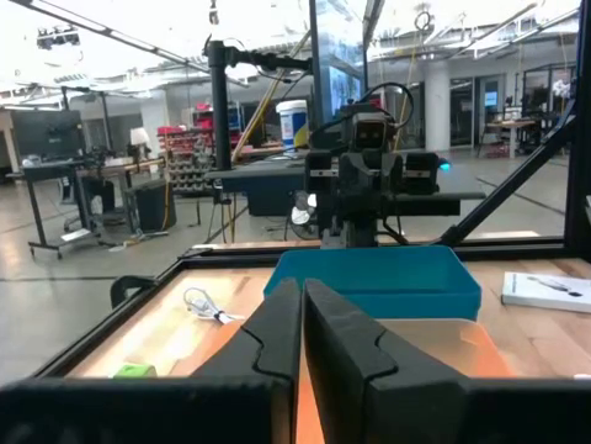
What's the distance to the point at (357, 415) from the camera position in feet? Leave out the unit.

0.2

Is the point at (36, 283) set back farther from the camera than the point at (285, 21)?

Nope.

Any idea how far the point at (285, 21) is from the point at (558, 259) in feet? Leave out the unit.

13.4

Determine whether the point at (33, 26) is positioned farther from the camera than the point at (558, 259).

Yep.

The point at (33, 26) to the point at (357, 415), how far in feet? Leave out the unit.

17.5

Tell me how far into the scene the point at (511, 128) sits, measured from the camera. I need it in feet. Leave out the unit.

13.8

